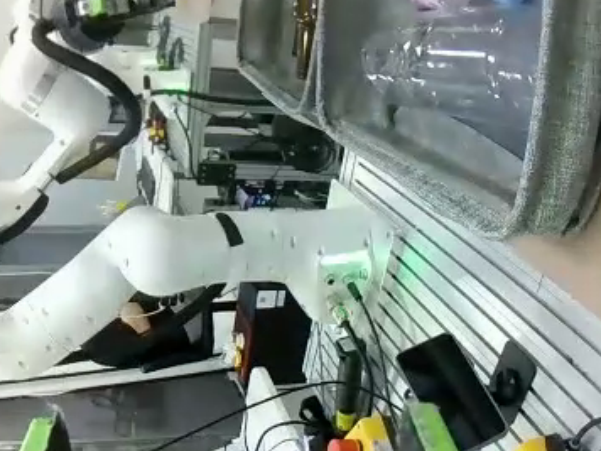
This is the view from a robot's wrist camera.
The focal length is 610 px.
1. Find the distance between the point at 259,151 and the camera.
2.47 meters
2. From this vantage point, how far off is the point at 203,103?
2.27 meters
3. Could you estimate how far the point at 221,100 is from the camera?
2.21 meters
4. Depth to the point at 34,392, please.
3.13 meters
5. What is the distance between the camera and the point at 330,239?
0.93 meters
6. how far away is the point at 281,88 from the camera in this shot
0.76 meters
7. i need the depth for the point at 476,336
0.72 meters
